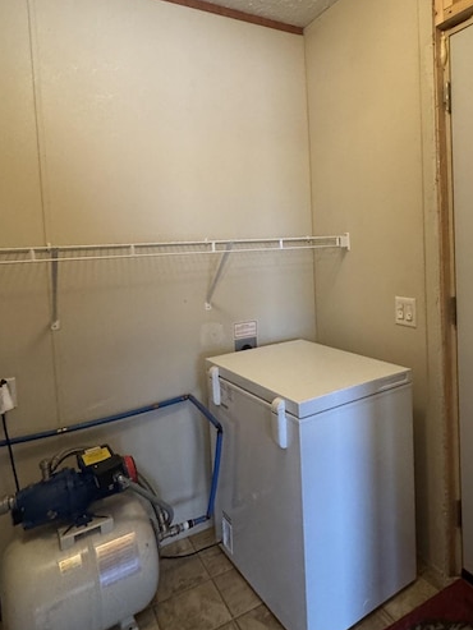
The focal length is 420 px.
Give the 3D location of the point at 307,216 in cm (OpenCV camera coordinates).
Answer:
(41, -57, 228)

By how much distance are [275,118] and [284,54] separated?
1.17ft

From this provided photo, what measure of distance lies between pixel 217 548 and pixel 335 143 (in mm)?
2042

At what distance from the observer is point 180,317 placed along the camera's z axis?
2.09 metres

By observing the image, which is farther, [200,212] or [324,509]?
[200,212]

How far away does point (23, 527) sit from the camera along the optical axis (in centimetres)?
168

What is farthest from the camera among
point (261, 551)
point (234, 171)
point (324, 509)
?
point (234, 171)

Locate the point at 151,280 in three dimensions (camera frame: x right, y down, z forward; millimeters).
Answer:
(-370, -177, 2015)

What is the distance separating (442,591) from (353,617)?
15.8 inches

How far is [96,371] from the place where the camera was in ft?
6.46

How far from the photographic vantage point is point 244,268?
7.15 feet

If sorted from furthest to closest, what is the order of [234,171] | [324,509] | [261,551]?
[234,171] > [261,551] > [324,509]

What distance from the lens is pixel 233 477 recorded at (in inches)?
74.5

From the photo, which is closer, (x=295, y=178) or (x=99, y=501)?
(x=99, y=501)

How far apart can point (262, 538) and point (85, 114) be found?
186cm

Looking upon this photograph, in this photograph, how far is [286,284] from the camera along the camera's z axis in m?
2.28

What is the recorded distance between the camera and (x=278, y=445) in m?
1.50

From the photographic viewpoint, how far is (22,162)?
5.73ft

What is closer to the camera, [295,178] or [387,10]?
[387,10]

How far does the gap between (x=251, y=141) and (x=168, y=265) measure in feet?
2.52

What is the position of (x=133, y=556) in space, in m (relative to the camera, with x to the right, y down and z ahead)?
(-0.34, 0.84, 1.68)

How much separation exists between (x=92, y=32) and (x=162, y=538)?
7.27ft

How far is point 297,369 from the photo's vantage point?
68.3 inches
